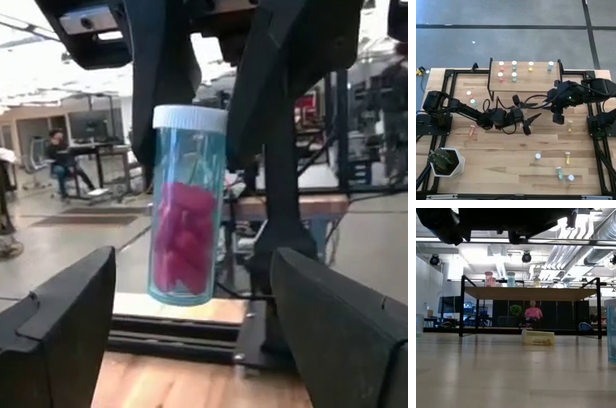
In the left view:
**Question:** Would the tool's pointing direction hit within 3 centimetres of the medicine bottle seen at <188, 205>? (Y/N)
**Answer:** Y

